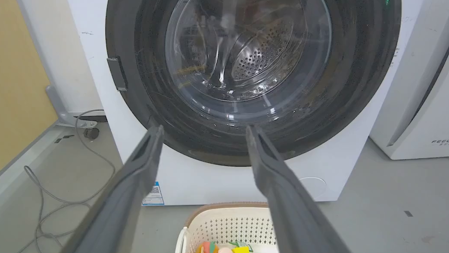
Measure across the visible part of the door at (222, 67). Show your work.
Physical span ≈ 48.3 cm
Edge pixels: (109, 67), (388, 67)
Span in pixels = 388 − 109 = 279 px
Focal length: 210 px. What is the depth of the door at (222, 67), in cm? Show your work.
Depth = focal length × physical span / span in pixels = 210 × 48.3 / 279 = 36.4 cm
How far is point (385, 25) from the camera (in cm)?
32.0
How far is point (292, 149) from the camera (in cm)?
45.4
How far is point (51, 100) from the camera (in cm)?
97.2
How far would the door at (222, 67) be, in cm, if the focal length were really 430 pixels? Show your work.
Depth = focal length × physical span / span in pixels = 430 × 48.3 / 279 = 74.4 cm
